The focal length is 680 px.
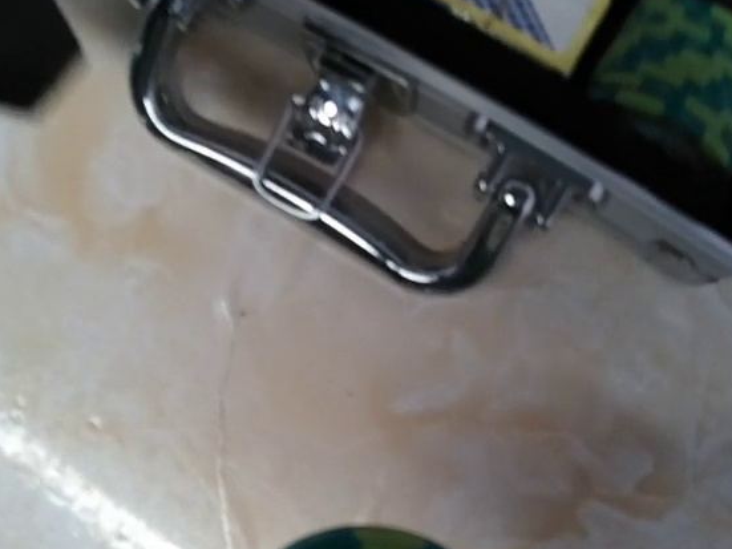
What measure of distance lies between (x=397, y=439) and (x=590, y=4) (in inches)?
4.62

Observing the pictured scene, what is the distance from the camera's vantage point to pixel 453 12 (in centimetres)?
15.3

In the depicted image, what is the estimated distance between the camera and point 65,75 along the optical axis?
4.27 inches

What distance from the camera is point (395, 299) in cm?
17.2

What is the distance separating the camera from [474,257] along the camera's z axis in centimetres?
15.5

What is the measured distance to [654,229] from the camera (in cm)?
14.8

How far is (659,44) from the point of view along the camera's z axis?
0.448 ft

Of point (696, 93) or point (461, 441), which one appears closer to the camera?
point (696, 93)

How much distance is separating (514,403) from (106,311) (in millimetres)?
108

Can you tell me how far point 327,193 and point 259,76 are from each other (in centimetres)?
4.3

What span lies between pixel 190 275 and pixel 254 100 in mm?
49

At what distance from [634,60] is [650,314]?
6.8 cm

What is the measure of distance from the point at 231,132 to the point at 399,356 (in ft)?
0.237

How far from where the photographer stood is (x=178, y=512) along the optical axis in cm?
16.6

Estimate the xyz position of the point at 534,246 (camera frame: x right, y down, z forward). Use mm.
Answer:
(44, -7, 173)

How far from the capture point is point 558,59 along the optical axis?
5.99 inches

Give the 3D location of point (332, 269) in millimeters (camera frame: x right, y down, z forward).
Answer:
(-8, -1, 172)

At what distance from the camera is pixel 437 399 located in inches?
6.67

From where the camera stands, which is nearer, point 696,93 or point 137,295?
point 696,93

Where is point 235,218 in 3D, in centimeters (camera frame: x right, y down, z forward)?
(-3.4, -1.4, 17.3)

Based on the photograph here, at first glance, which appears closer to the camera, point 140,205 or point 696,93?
point 696,93
